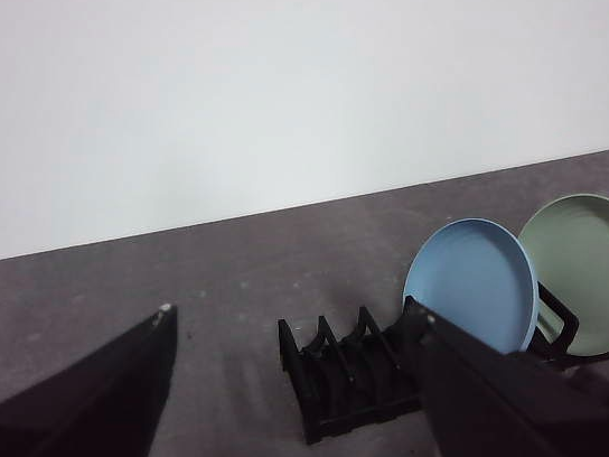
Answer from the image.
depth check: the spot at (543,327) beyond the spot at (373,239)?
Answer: no
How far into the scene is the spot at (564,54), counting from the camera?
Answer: 37.5 inches
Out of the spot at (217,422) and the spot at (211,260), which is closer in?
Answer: the spot at (217,422)
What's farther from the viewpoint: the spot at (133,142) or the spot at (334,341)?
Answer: the spot at (133,142)
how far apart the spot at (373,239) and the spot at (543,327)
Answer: 12.0 inches
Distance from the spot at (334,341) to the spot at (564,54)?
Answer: 28.8 inches
